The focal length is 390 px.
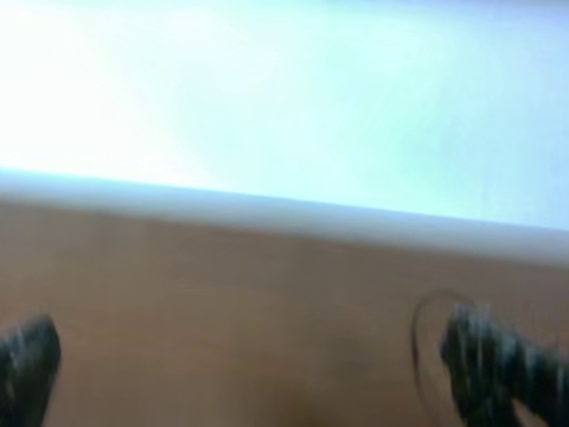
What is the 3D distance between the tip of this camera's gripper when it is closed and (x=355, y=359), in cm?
39.8

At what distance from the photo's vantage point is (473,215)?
68.2cm

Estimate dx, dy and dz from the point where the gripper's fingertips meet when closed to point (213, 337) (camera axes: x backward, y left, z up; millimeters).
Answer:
(-365, 75, -115)

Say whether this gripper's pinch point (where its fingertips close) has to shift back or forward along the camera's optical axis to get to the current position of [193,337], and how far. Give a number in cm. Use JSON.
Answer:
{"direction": "forward", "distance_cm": 36.1}

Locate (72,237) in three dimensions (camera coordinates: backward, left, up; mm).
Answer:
(-584, 340, -39)

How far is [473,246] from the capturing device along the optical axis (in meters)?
0.664

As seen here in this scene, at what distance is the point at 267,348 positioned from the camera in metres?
0.455

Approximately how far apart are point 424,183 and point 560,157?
0.622ft

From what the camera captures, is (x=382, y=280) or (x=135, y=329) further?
(x=382, y=280)

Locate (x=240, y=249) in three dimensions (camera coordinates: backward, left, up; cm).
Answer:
(-59.9, 7.0, -5.6)

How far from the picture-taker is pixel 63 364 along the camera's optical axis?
40.5 cm

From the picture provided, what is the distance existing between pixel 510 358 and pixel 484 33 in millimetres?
576

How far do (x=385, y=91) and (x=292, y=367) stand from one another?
0.406 metres

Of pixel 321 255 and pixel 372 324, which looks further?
pixel 321 255

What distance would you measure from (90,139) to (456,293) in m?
0.636

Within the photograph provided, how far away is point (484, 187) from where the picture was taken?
2.146 ft

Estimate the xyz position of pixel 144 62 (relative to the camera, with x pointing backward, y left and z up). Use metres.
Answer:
(-0.572, 0.217, 0.234)

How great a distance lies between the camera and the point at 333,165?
2.131 ft

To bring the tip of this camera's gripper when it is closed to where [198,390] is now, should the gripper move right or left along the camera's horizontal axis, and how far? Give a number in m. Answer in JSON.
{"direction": "left", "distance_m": 0.081}

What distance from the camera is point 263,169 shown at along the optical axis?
2.161 ft

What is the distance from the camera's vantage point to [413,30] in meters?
0.539

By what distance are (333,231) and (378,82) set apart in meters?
0.244

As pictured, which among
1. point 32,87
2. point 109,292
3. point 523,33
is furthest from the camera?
point 32,87

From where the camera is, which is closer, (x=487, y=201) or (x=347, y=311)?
(x=347, y=311)

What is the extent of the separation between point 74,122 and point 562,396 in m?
0.721

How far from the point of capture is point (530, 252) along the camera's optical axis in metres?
0.665

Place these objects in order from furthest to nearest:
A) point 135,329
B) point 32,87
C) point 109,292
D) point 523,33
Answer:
point 32,87, point 523,33, point 109,292, point 135,329
